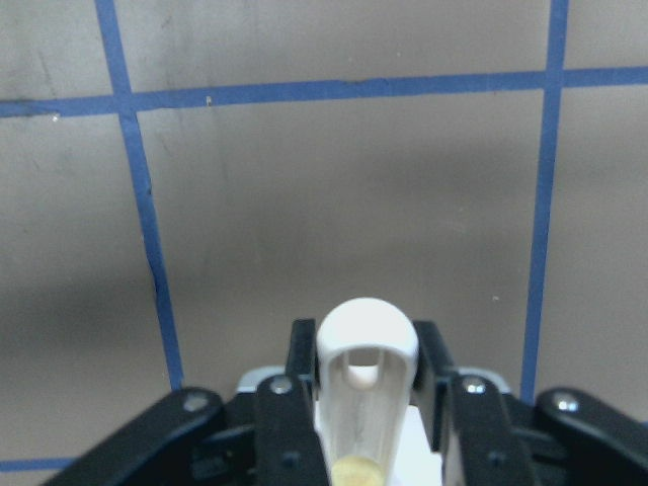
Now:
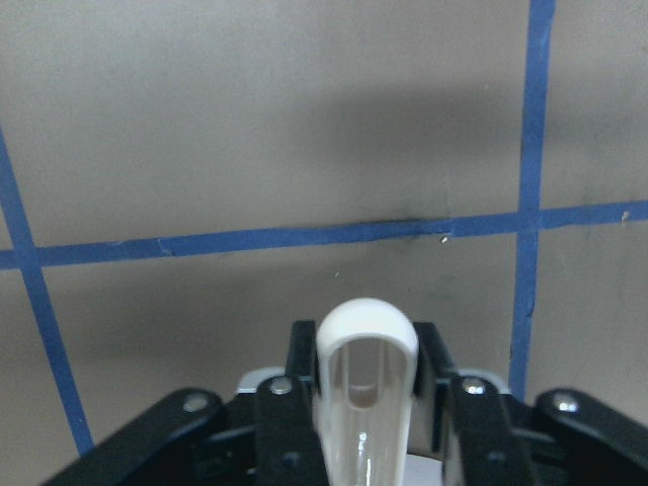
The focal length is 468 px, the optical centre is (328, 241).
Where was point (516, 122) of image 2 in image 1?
[94, 13]
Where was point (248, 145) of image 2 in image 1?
out of view
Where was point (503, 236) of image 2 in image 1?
[106, 116]
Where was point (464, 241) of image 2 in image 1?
[73, 120]
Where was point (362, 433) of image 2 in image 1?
out of view
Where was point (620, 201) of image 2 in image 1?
[202, 86]
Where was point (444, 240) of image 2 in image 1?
[55, 119]
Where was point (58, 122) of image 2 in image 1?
out of view
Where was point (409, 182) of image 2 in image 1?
[14, 66]
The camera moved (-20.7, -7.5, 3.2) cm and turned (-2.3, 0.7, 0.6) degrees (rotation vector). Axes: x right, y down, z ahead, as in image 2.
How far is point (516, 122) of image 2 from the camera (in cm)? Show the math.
Match in image 1: (94, 13)
Lens distortion: small
With the camera's turn undone = (94, 13) rotated by (2.3, -0.7, -0.6) degrees = (79, -10)
Disparity in x = 79 − 516 = -437 px
Pixels from centre = 79 − 328 = -249 px
Depth = (focal length × move right − pixels from centre × move ahead) / disparity = (468 × (-20.7) − (-249) × 3.2) / (-437) = (-9687.6 − (-796.8)) / (-437) = -8890.8 / (-437) = 20.3 cm
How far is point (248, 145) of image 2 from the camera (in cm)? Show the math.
Match in image 1: out of view, so can't triangulate
Estimated depth ≈ 20.1 cm
